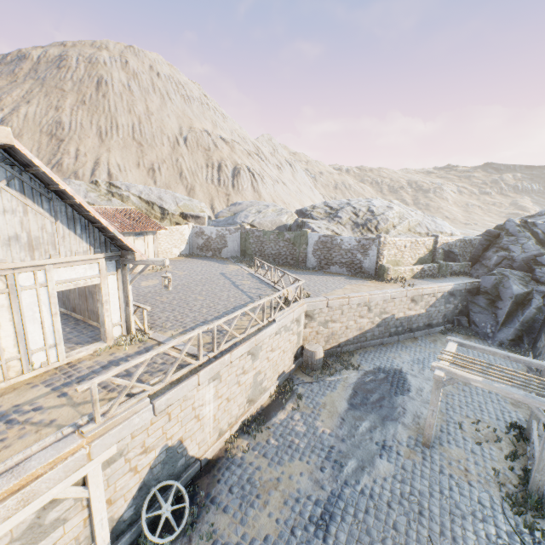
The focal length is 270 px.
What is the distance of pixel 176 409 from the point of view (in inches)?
288

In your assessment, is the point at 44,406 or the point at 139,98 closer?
the point at 44,406

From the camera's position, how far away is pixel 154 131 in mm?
57656

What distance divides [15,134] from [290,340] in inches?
2416

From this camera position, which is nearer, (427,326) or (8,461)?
(8,461)

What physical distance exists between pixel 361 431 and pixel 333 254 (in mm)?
13820

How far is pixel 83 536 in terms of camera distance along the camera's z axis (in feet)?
18.3

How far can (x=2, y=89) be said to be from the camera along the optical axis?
5553cm

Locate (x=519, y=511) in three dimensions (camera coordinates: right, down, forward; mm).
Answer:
(6693, 6485, 7398)

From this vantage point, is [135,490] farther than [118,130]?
No

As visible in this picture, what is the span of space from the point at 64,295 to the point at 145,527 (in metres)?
9.33

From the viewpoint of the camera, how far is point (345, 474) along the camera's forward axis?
8430 mm

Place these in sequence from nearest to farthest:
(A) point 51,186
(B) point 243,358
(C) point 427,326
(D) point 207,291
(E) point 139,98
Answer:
1. (A) point 51,186
2. (B) point 243,358
3. (D) point 207,291
4. (C) point 427,326
5. (E) point 139,98

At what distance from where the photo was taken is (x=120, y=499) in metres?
6.20

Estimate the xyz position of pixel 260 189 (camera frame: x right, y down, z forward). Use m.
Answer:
(-2.50, -16.81, 55.16)

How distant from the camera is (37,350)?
7398 mm

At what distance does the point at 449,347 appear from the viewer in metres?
10.5

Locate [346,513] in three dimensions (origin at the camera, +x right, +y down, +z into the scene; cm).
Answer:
(198, 649, 733)

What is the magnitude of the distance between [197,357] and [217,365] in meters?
0.72

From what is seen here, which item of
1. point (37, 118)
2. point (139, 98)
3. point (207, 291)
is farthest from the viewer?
point (139, 98)

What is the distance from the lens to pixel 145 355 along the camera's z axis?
6387mm

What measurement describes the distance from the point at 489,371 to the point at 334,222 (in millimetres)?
21086

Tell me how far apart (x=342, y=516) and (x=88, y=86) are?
80714 mm
